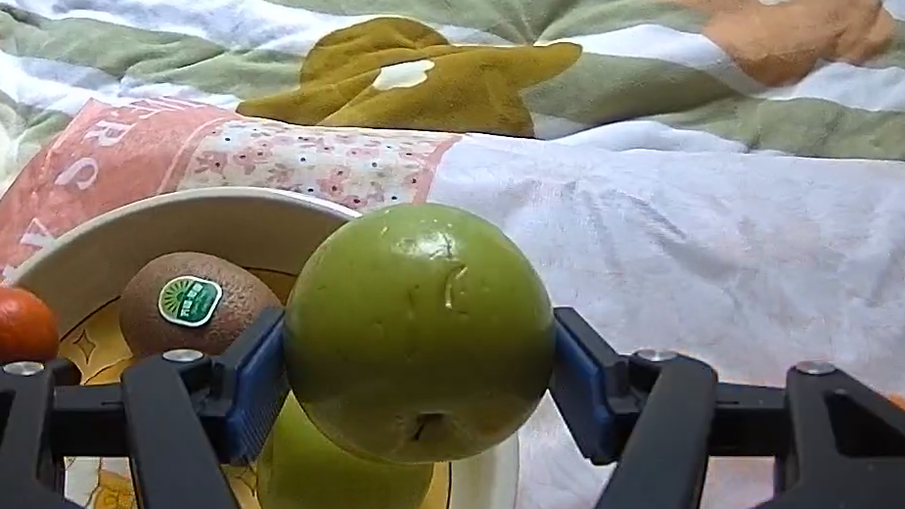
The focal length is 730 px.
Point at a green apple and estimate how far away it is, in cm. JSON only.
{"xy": [418, 317], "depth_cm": 11.5}
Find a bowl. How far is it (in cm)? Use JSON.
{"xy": [260, 229], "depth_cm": 26.2}
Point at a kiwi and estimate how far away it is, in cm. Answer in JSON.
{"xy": [185, 300], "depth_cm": 22.2}
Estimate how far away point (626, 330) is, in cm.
25.0
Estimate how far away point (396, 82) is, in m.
0.609
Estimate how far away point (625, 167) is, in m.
0.314
